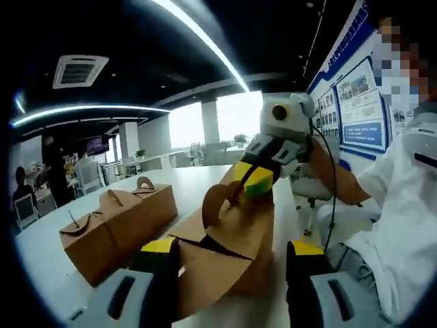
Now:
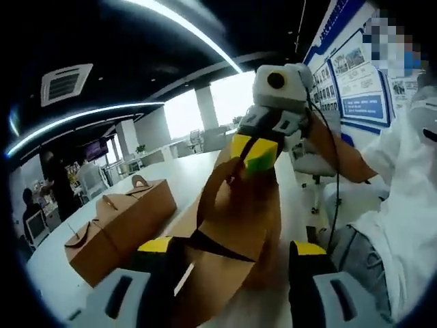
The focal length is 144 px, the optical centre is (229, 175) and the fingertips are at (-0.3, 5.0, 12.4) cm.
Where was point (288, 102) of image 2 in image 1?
[290, 133]
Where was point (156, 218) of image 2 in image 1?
[157, 221]
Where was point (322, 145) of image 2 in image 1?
[322, 168]
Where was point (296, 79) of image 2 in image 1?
[298, 112]
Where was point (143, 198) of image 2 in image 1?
[147, 200]
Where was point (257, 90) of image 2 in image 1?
[262, 120]
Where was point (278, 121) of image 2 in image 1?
[279, 150]
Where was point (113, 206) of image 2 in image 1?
[119, 202]
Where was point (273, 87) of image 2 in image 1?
[277, 118]
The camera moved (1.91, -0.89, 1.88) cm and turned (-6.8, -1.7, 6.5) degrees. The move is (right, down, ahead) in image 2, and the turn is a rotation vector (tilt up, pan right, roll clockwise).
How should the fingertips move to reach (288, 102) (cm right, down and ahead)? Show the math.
Same point in image 1: (290, 133)
Lens distortion: too large to triangulate
Estimated depth ~ 16.4 cm
Right of the camera ~ 8.0 cm
Down from the camera ~ -9.7 cm
From the fingertips = (right, down, depth) - fingertips = (8.0, -9.7, 16.4) - (-0.3, 5.0, 12.4) = (8.3, -14.7, 4.0) cm
Between the fingers? no
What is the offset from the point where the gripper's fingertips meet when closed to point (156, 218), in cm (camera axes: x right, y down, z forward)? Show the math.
Same point in image 1: (157, 221)
Lens distortion: too large to triangulate
Estimated depth ~ 27.4 cm
Right of the camera ~ -15.6 cm
Down from the camera ~ 9.3 cm
From the fingertips = (right, down, depth) - fingertips = (-15.6, 9.3, 27.4) - (-0.3, 5.0, 12.4) = (-15.3, 4.3, 15.0) cm
Between the fingers? no
